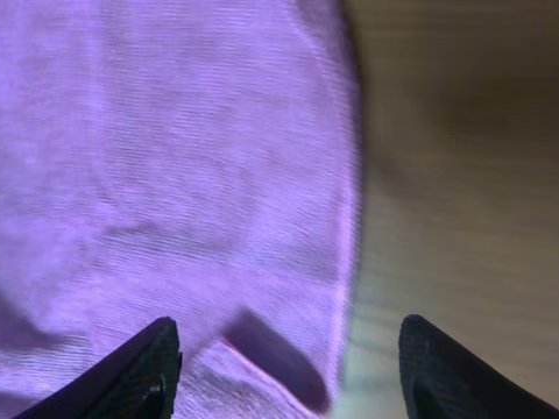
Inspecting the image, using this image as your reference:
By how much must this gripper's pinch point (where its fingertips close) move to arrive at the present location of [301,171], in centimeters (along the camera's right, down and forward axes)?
(0.9, -5.2, 8.1)

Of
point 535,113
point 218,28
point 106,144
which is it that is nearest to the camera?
point 535,113

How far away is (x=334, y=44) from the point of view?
0.166m

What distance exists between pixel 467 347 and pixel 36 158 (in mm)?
248

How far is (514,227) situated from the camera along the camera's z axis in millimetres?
159

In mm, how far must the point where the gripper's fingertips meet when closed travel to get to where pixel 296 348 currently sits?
102

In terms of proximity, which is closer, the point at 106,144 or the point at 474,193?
the point at 474,193

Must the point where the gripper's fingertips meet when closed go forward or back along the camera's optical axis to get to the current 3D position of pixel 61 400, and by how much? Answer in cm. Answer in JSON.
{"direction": "back", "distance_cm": 3.7}

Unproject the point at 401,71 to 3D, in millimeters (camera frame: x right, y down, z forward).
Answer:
(52, -59, 161)

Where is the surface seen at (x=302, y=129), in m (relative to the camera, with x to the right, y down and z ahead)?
(0.010, -0.037, 0.174)

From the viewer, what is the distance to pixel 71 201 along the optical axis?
213 mm

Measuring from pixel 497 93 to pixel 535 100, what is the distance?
0.014 meters

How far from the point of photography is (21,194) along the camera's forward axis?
0.223 metres

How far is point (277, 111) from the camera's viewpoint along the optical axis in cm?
17.6

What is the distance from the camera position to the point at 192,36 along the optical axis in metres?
0.182

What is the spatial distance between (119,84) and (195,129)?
49 millimetres

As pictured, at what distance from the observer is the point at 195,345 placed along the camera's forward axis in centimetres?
20.7

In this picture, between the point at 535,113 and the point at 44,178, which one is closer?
the point at 535,113

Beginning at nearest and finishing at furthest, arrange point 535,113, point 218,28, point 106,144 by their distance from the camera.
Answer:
point 535,113
point 218,28
point 106,144

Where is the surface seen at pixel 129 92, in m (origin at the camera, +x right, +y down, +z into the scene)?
(-0.077, -0.060, 0.195)

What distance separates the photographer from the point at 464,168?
0.161 m

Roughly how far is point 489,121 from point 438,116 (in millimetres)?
20

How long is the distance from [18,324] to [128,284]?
0.292 ft

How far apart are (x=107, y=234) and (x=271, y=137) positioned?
4.27 inches

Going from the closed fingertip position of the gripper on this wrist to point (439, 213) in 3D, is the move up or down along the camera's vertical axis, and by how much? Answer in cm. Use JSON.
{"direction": "up", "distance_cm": 3.3}

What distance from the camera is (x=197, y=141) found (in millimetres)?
188
